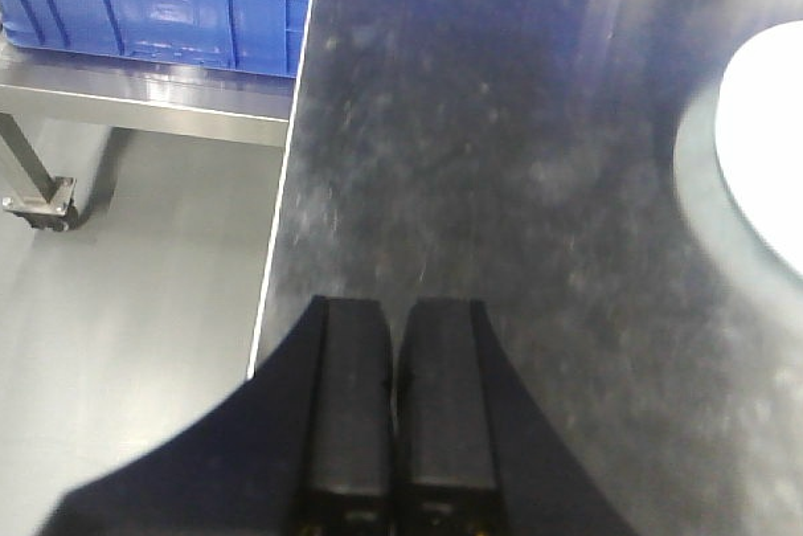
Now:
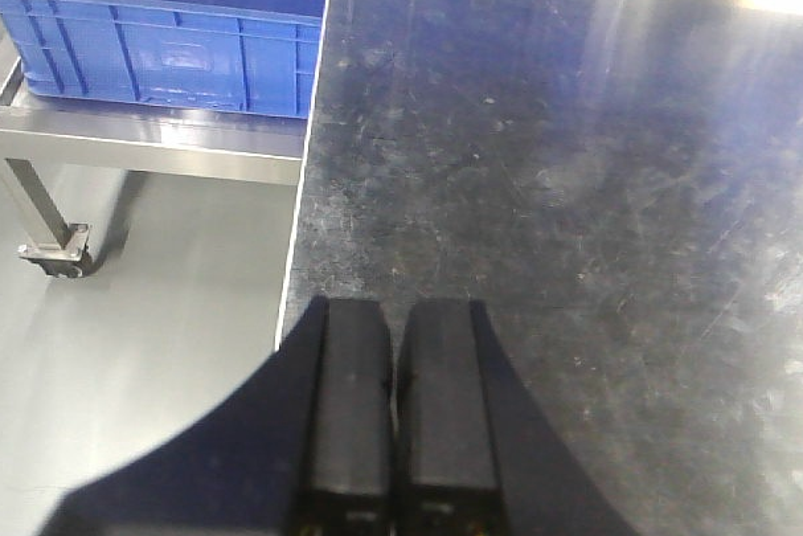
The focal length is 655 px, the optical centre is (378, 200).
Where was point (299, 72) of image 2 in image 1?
[289, 30]
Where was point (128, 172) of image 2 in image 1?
[113, 129]
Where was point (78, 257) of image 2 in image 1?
[64, 211]
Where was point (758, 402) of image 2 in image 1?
[746, 413]
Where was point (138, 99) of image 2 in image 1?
[122, 53]
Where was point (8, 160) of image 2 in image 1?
out of view
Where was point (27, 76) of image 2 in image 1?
[5, 26]
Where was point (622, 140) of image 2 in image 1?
[620, 132]
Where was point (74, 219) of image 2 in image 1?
[59, 172]
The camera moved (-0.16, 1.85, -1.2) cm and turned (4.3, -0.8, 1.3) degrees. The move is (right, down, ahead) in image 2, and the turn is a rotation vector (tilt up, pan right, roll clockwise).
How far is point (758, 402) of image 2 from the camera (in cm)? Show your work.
In image 1: (746, 413)
Lens distortion: small
Corrected for the turn = (746, 413) rotated by (-4.3, 0.8, -1.3) degrees = (774, 462)
Shift in y = 462 - 402 = 60 px
Pixels from centre = 462 - 200 = 262 px
Depth = (focal length × move down - pixels from centre × move ahead) / shift = (655 × 1.85 - 262 × (-1.2)) / 60 = (1211.75 - (-314.4)) / 60 = 1526.15 / 60 = 25.4 cm
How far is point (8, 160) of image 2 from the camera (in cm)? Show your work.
In image 1: out of view, so can't triangulate
Depth ≈ 87.5 cm
